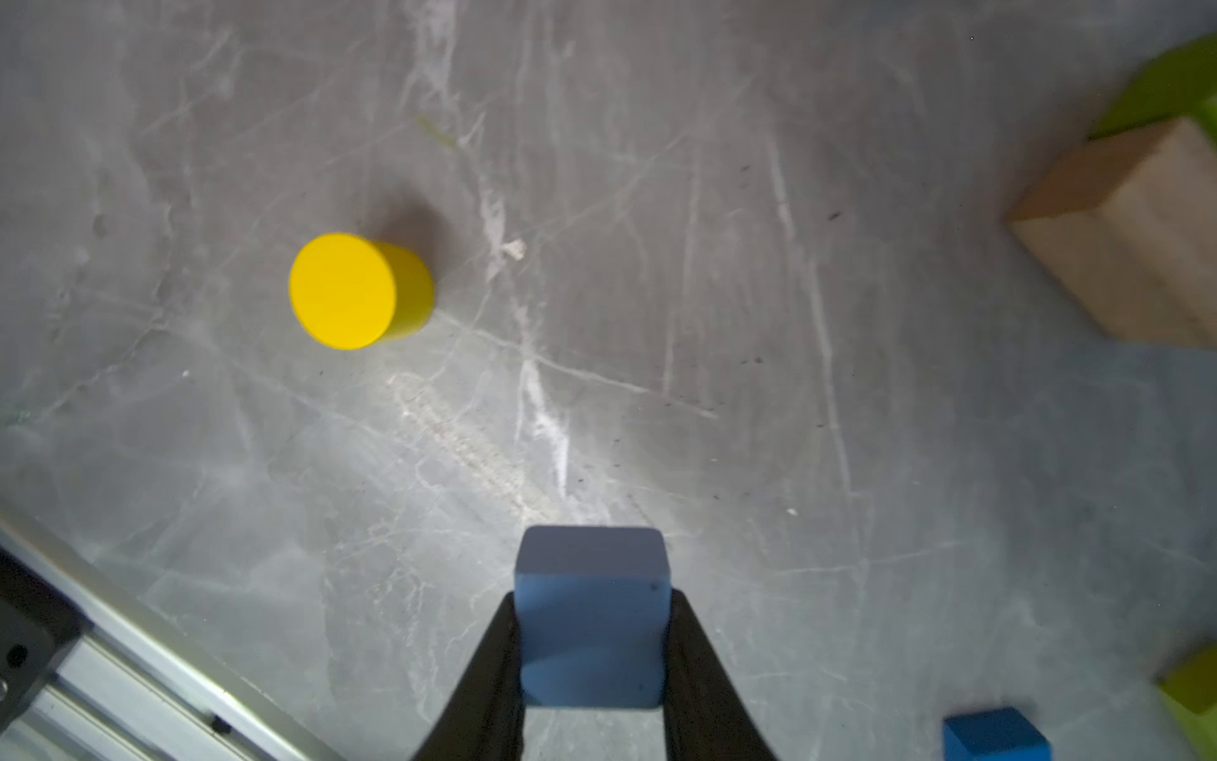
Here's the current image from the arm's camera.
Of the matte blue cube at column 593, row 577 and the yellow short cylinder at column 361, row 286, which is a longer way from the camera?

The farther one is the yellow short cylinder.

